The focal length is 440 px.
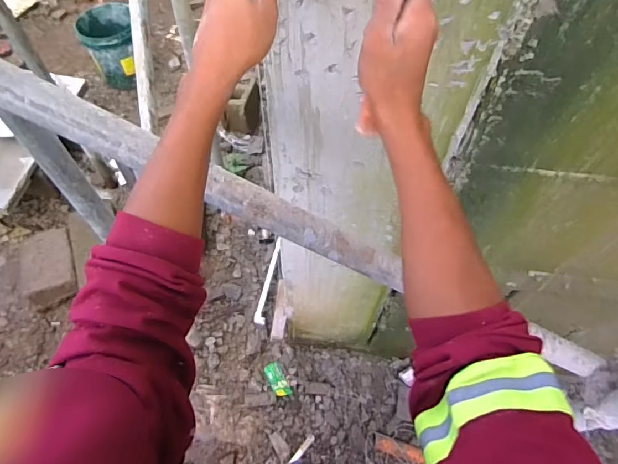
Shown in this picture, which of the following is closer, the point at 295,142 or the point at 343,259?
the point at 343,259

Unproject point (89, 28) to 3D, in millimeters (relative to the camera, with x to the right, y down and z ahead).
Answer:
(-1151, -1068, 2259)

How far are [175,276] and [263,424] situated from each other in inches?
57.04

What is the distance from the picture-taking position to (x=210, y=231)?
6.451 feet

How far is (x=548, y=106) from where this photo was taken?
618 millimetres

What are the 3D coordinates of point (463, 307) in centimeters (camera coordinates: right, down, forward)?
(13.2, 6.4, 38.2)

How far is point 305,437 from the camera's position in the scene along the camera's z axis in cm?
163.8

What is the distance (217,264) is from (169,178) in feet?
5.247

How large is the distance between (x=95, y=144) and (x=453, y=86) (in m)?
0.466

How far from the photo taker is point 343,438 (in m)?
1.649

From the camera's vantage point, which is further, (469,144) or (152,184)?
(469,144)

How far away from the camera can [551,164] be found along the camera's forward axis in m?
0.726

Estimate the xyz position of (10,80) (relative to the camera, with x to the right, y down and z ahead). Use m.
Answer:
(-0.313, -0.158, 0.451)

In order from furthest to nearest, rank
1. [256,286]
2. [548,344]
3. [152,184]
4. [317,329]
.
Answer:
[256,286]
[317,329]
[548,344]
[152,184]

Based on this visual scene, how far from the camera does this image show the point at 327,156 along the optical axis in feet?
2.527

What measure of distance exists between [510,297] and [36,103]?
1.116 meters

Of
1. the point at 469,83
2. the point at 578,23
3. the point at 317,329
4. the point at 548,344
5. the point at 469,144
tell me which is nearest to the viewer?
the point at 578,23

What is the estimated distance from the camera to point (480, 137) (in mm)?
685

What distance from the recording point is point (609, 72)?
0.561 metres

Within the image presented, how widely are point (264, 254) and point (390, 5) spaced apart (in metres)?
1.610

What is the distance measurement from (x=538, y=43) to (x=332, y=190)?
0.424 meters

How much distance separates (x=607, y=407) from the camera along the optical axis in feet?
2.634

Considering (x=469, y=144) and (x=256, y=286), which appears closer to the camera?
(x=469, y=144)
